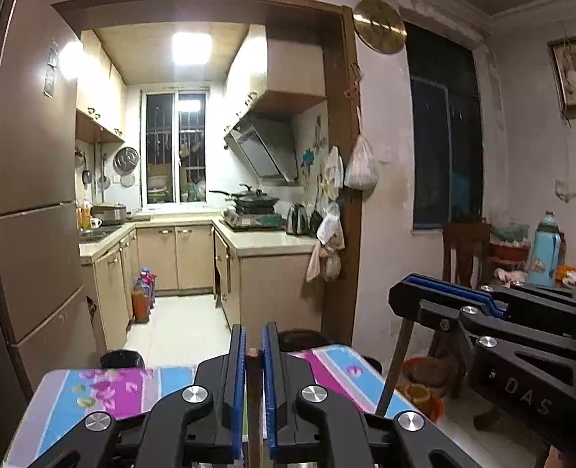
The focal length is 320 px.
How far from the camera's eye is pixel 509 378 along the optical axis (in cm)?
7.2

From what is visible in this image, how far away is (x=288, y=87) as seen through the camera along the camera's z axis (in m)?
1.658

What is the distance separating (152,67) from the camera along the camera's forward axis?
2.606 metres

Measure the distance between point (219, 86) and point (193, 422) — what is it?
148.30 inches

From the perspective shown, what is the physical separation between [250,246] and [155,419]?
5.636 ft

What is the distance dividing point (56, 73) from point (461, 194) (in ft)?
7.685

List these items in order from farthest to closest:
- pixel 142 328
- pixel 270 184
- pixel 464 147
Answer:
pixel 270 184 > pixel 142 328 > pixel 464 147

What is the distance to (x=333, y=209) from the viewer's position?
1.650m

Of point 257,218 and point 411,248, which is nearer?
point 411,248

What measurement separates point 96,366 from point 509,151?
9.591 ft

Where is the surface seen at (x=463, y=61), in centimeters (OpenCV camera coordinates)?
(134.2, -128.0, 185.0)

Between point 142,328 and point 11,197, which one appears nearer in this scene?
point 11,197

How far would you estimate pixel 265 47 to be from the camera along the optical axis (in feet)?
5.265

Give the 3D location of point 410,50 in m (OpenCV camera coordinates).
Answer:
(0.806, -1.160, 1.668)

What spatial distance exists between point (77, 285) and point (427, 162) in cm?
194.0

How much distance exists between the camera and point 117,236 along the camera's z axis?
2092 mm

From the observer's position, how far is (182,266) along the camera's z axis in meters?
3.046

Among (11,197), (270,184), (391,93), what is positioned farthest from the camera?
(270,184)

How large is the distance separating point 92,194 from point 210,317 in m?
1.810

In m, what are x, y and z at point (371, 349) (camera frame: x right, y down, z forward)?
(0.508, 0.673, 1.749)

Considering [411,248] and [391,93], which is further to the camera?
[411,248]

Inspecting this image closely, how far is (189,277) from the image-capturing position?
3.094 meters

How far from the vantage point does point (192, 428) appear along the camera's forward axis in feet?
0.227
